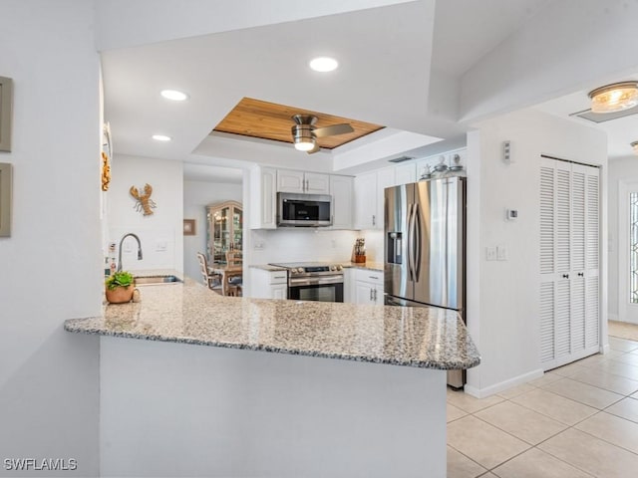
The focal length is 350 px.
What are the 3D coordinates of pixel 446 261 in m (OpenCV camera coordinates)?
(1.08, 0.19, 2.95)

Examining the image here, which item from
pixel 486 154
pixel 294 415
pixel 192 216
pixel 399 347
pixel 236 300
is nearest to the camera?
pixel 399 347

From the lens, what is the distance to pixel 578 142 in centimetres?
352

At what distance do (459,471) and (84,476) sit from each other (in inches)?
73.8

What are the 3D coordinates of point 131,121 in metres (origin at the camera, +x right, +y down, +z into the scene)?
(-1.34, -0.83, 2.47)

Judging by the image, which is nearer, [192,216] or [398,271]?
[398,271]

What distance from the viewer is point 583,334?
3643mm

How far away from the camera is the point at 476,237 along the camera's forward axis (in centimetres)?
281

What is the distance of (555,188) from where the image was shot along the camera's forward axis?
333cm

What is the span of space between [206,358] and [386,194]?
8.87 ft

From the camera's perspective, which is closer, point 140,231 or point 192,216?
point 140,231

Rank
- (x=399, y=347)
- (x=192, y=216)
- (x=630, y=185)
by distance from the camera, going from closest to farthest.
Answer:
(x=399, y=347) → (x=630, y=185) → (x=192, y=216)

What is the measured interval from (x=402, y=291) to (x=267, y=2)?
2697mm

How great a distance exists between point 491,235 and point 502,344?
0.93 meters

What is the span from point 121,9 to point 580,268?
14.2 feet

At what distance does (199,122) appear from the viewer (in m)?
2.51

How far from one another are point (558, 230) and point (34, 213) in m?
4.00

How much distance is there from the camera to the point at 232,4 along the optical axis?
54.3 inches

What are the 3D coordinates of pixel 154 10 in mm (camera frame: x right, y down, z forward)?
(-690, -956, 1452)

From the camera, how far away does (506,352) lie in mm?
2955

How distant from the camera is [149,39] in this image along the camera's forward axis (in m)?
1.45

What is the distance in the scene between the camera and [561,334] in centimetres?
341

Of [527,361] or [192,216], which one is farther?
[192,216]
